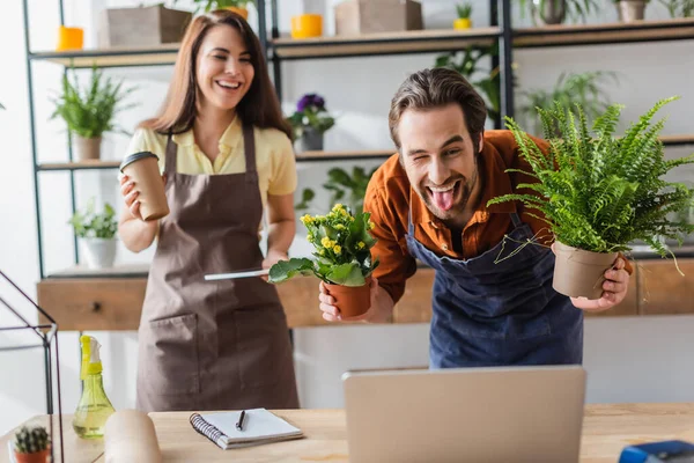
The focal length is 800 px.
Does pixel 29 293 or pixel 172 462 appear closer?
pixel 172 462

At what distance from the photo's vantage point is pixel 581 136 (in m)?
1.53

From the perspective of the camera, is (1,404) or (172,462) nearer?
(172,462)

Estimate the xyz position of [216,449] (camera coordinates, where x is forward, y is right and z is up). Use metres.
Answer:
(1.45, -0.24, -0.40)

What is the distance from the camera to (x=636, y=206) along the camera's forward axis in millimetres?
1490

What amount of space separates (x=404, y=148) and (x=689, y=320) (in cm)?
248

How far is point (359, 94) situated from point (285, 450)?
8.09 feet

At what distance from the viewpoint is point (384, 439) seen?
3.75ft

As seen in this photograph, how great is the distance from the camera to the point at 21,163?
12.5ft

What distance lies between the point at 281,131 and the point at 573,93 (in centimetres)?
153

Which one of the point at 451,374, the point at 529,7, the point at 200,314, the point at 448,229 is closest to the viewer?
the point at 451,374

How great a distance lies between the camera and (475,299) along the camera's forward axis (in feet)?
6.86

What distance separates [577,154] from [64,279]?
8.09 feet

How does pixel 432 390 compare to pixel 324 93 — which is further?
pixel 324 93

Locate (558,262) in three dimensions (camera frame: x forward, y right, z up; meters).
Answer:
(1.56, 0.41, -0.06)

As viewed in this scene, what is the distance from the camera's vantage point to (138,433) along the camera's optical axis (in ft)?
4.41

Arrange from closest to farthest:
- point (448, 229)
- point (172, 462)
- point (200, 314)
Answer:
point (172, 462) < point (448, 229) < point (200, 314)

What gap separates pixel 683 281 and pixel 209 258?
6.27ft

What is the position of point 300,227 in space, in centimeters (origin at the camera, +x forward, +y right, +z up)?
(374, -22, 2)

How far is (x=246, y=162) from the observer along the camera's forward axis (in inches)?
95.4

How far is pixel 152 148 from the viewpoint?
2.39 metres

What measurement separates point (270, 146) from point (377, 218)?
54 cm

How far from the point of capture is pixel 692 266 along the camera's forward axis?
3150 mm
